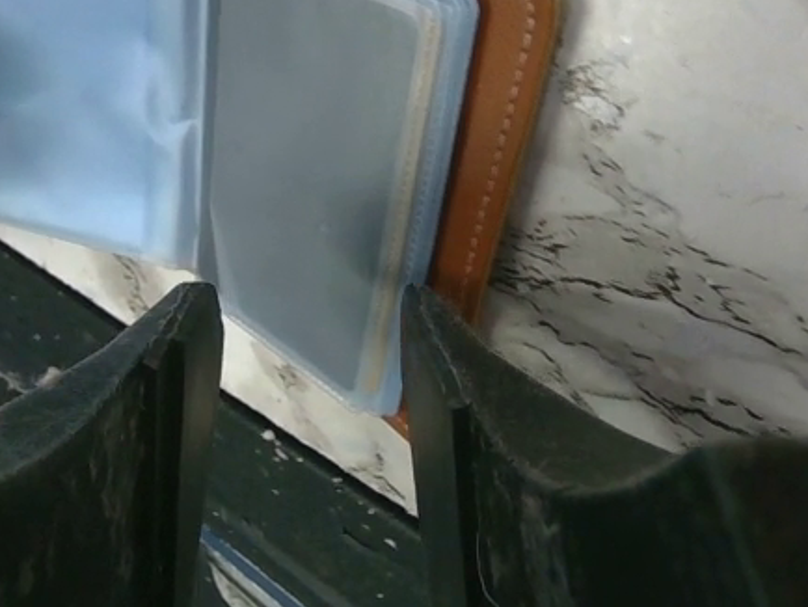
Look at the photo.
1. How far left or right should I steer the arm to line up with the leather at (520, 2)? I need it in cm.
3.4 centimetres to the right
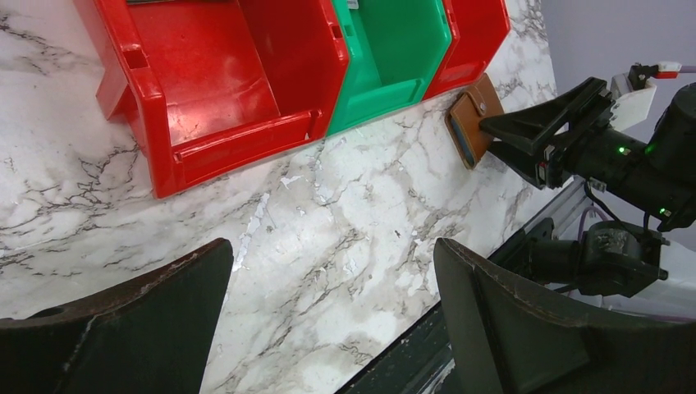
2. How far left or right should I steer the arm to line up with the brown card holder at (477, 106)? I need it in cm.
16.2 centimetres to the right
